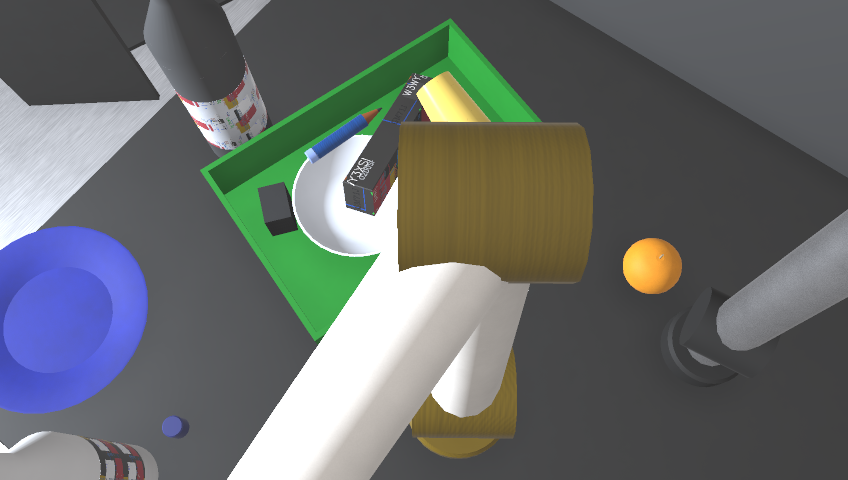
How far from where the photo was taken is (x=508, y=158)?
360 mm

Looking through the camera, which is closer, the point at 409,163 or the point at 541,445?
the point at 409,163

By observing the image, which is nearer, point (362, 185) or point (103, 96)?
point (362, 185)

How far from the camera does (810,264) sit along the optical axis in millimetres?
562

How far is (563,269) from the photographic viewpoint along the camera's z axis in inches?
14.70

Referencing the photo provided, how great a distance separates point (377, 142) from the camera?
828 millimetres

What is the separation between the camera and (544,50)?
1.00 metres

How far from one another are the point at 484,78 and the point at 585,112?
0.15m

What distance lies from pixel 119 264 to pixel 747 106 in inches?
33.31

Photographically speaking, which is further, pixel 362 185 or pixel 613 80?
pixel 613 80

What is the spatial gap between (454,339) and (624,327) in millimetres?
528

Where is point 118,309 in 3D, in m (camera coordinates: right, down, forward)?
(-0.378, 0.086, 0.863)

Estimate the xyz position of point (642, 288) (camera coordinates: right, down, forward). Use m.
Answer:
(0.262, 0.058, 0.836)

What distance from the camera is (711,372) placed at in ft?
2.63

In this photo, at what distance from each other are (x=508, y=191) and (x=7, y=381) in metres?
0.74

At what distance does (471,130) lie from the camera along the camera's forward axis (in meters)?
0.38

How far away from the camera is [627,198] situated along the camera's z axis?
0.92m
